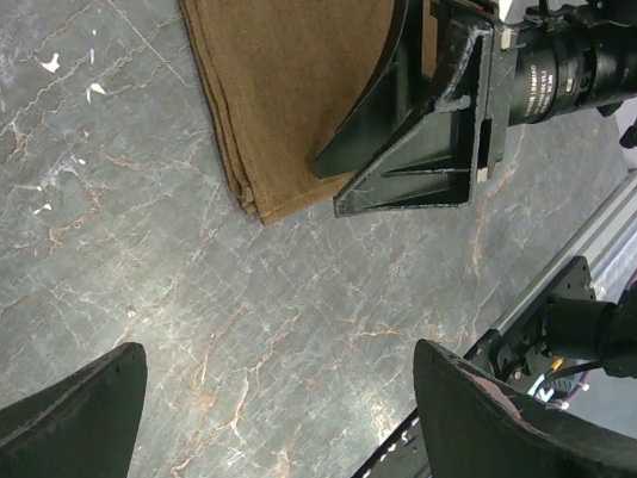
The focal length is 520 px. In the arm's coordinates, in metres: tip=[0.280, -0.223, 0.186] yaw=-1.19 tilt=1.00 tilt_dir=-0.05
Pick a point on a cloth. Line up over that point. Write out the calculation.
Cloth: at (288, 53)
Going straight down, the gripper lands at: (111, 317)
Gap right in the image ≈ 0.119 m
Gap up in the image ≈ 0.179 m
Image right, in the arm's axes = (cos(yaw), sin(yaw)) = (cos(-1.19), sin(-1.19)) = (0.372, -0.928)
Image up, in the arm's axes = (-sin(yaw), cos(yaw)) = (0.928, 0.372)
Move = gap right × image right + gap up × image up = 0.119 × (0.372, -0.928) + 0.179 × (0.928, 0.372) = (0.210, -0.044) m
New position = tip + move = (0.280, -0.223) + (0.210, -0.044) = (0.490, -0.267) m
Length of the move = √(0.210² + (-0.044)²) = 0.215 m
Lined up before the move (within 0.02 m)? 0.215 ≥ 0.02, so no
